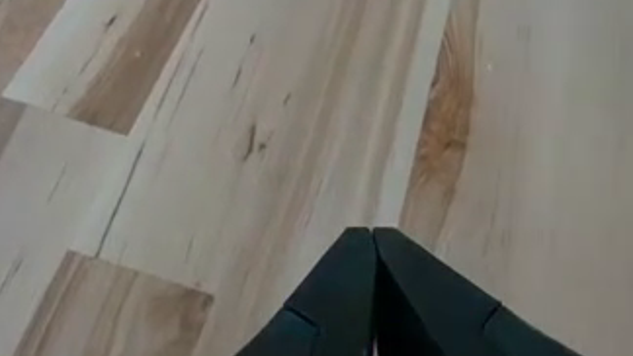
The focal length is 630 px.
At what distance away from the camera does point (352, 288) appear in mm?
81

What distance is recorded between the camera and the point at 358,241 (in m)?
0.100

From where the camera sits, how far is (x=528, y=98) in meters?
0.217

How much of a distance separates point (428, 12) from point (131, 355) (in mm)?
155

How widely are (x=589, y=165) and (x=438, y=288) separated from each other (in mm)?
146

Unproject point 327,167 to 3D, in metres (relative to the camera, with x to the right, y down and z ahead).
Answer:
(0.003, -0.004, 0.198)

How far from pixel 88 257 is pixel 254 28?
9.7 cm

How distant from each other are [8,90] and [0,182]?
0.110ft

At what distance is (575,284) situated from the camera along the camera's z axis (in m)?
0.186

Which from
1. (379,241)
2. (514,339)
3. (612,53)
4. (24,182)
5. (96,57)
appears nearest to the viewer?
(514,339)

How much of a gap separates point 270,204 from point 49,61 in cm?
9.0

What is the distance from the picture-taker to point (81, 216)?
18.3 cm

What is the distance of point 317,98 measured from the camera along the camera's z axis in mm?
210

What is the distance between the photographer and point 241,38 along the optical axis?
0.720 ft

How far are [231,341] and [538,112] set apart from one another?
12.6 cm

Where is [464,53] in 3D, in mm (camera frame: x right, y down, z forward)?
(53, -45, 224)

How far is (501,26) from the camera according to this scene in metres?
0.232

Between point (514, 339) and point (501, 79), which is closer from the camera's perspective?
point (514, 339)

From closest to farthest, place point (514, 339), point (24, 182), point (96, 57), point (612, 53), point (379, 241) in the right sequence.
point (514, 339) < point (379, 241) < point (24, 182) < point (96, 57) < point (612, 53)

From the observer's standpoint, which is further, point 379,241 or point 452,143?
point 452,143

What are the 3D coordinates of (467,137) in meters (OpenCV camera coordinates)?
(0.050, -0.013, 0.207)

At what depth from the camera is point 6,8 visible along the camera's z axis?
0.217 metres

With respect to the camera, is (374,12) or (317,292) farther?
(374,12)
